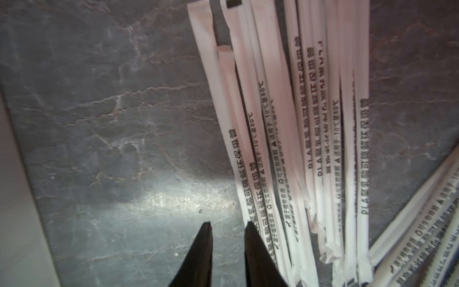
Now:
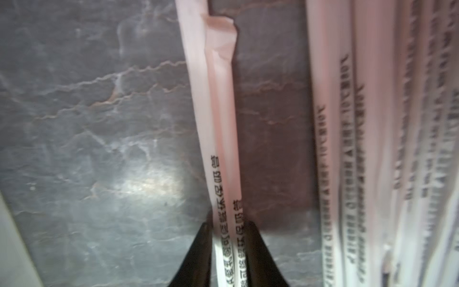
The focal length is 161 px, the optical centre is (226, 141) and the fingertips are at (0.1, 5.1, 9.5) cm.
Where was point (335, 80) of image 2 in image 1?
[256, 97]
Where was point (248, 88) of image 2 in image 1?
[205, 103]
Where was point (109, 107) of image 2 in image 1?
[112, 117]
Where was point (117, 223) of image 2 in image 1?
[114, 203]
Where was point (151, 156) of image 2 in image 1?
[140, 151]
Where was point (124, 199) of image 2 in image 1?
[120, 184]
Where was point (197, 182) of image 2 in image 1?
[173, 169]
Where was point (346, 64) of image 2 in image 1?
[263, 87]
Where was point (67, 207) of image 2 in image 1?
[77, 191]
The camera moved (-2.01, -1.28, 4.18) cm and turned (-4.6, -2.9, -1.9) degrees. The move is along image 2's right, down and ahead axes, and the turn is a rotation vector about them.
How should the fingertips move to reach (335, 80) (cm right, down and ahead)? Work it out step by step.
Same point in image 1: (256, 97)
Lens distortion: small
Corrected for the turn = (256, 97) rotated by (4.6, 2.9, 1.9) degrees = (267, 83)
Disparity in x = 267 - 335 = -68 px
Pixels from centre = 267 - 226 = 41 px
Depth = (focal length · move right - pixels from centre · move ahead) / disparity = (161 · (-2.01) - 41 · 4.18) / (-68) = (-323.61 - 171.38) / (-68) = -494.99 / (-68) = 7.3 cm
Right of the camera ≈ 4.9 cm
Down from the camera ≈ -2.6 cm
From the fingertips = (right, down, depth) - fingertips = (4.9, -2.6, 7.3) - (0.1, 5.1, 9.5) = (4.8, -7.7, -2.2) cm
If I closed now, would that point be between the fingertips? no
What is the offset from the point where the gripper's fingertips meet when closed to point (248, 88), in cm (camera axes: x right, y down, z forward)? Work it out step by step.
Same point in image 1: (205, 103)
Lens distortion: small
Corrected for the turn = (205, 103) rotated by (4.6, 2.9, 1.9) degrees = (214, 89)
Disparity in x = 214 - 248 = -34 px
Pixels from centre = 214 - 226 = -12 px
Depth = (focal length · move right - pixels from centre · move ahead) / disparity = (161 · (-2.01) - (-12) · 4.18) / (-34) = (-323.61 - (-50.16)) / (-34) = -273.45 / (-34) = 8.0 cm
Right of the camera ≈ 1.1 cm
Down from the camera ≈ -2.5 cm
From the fingertips = (right, down, depth) - fingertips = (1.1, -2.5, 8.0) - (0.1, 5.1, 9.5) = (1.0, -7.6, -1.5) cm
If I closed now, would that point be between the fingertips? no
